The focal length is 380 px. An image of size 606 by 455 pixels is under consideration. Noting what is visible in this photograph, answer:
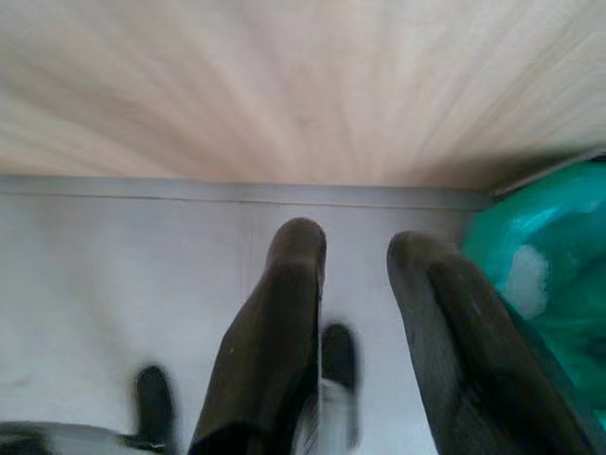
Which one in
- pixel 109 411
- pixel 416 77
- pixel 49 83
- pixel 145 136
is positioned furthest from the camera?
pixel 109 411

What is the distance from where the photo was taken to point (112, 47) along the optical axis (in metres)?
0.205

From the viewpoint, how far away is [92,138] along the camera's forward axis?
1.344ft

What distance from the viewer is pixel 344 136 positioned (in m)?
0.354

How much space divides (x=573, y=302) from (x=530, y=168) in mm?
175

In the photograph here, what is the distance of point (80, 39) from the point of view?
19.8cm

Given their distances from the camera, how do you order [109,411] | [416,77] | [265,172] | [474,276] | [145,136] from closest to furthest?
1. [474,276]
2. [416,77]
3. [145,136]
4. [265,172]
5. [109,411]

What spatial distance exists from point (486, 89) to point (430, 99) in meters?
0.035

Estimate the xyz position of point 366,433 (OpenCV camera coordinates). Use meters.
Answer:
(0.099, 0.334, 0.589)

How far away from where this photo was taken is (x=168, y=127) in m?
0.351

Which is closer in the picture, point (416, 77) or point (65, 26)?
point (65, 26)

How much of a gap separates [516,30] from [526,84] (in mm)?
66

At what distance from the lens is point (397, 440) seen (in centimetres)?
58.2

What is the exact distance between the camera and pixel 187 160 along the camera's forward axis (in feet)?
1.655

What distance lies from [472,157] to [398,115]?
0.165m

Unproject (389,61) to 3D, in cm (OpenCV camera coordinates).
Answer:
(4.7, -8.7, 20.8)

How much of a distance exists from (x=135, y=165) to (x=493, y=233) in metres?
0.484

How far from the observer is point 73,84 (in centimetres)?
25.8

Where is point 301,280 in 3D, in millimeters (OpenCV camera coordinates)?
(0, 11, 69)

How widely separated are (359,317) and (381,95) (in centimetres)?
42.9

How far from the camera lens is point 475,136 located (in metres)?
0.337

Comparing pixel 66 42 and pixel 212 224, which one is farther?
pixel 212 224
